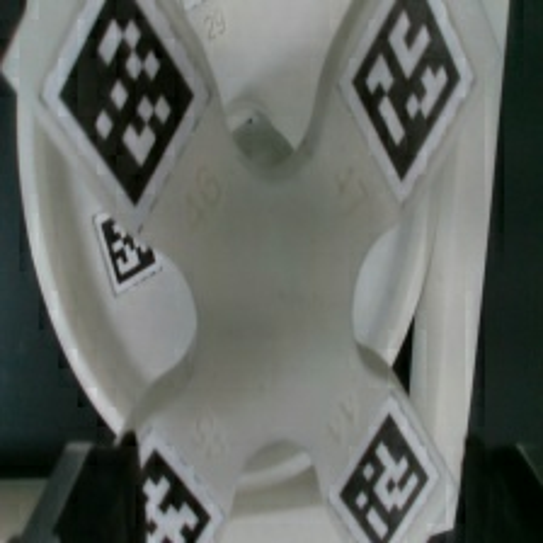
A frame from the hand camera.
Prompt: Of the spot at pixel x=151, y=226 and the spot at pixel x=519, y=27, which is a longer way from the camera?
Response: The spot at pixel x=519, y=27, I'd say.

Prompt: in the picture how much farther away the spot at pixel x=515, y=153 is than the spot at pixel x=73, y=27
Response: Close to 5.7 inches.

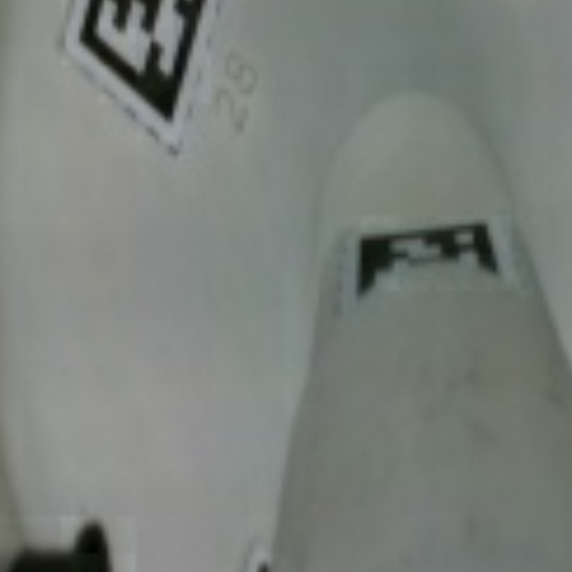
Prompt: Of the spot at pixel x=541, y=466 and the spot at pixel x=7, y=396, which is a longer way from the camera?
Response: The spot at pixel x=7, y=396, I'd say.

Prompt: in the picture how much farther away the spot at pixel x=560, y=25 is than the spot at pixel x=433, y=246
Response: Close to 1.5 inches.

